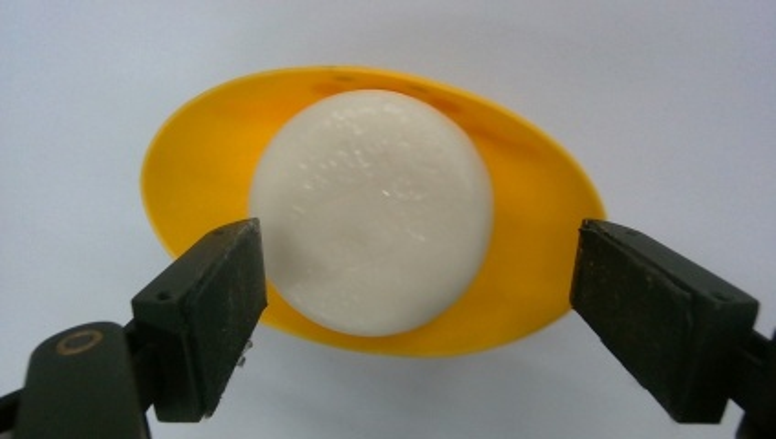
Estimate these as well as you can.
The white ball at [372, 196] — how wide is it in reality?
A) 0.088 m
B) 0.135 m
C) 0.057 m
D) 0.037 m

C

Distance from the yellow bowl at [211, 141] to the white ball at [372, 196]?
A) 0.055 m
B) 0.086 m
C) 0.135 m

A

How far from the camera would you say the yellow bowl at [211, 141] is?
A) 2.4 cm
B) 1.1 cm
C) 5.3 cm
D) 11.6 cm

D

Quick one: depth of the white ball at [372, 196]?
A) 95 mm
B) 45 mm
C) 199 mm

A

